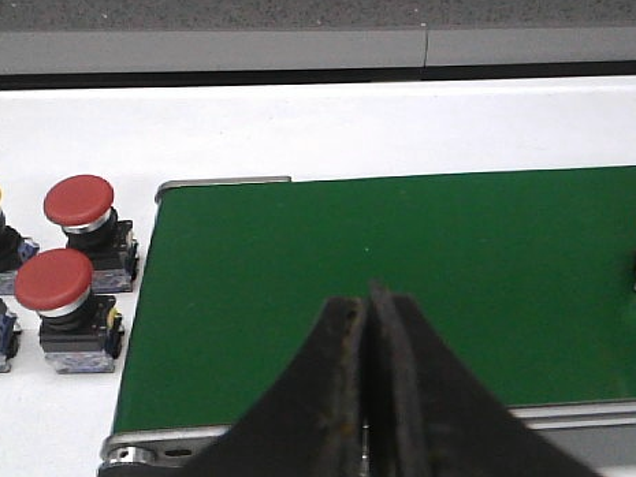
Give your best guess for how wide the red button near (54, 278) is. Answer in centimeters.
About 3.6cm.
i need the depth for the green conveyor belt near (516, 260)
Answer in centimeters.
About 35.6cm.
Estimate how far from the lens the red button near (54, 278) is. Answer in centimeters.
About 33.9cm.
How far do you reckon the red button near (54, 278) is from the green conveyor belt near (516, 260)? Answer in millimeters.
About 237mm.
